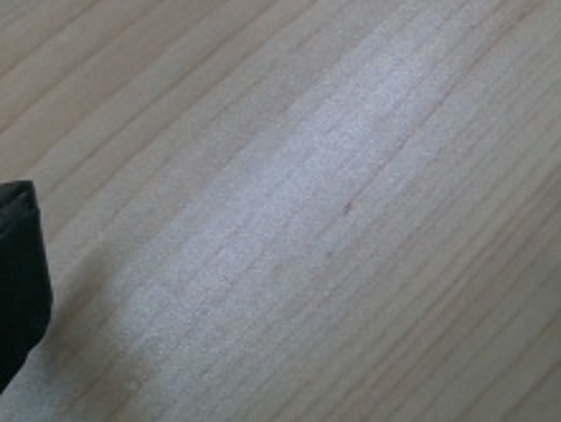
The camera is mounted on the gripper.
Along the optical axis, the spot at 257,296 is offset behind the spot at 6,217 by 2.3 cm.
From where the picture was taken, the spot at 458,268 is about 10.1 cm away.
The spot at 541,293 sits 9.9 cm from the camera.
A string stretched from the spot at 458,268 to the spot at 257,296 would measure 3.7 cm.
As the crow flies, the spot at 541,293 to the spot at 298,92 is 6.1 cm.
